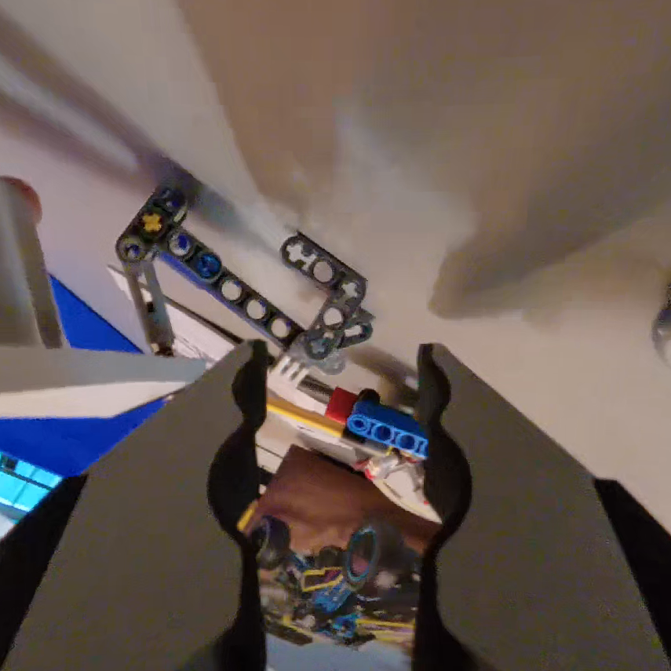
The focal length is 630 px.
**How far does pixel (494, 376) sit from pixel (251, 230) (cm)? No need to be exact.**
8 centimeters

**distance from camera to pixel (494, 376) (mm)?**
169 millimeters

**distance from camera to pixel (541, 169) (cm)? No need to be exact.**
10 centimeters

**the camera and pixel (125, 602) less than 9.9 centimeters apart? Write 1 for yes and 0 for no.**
1

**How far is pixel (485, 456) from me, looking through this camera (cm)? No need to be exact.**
10 centimeters

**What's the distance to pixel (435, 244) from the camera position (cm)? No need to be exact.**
13 centimeters

